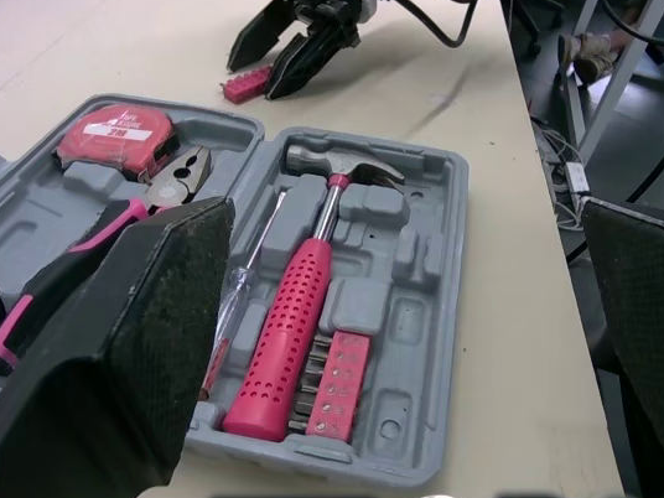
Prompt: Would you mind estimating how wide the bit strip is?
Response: 0.016 m

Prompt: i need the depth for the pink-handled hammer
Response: 0.204 m

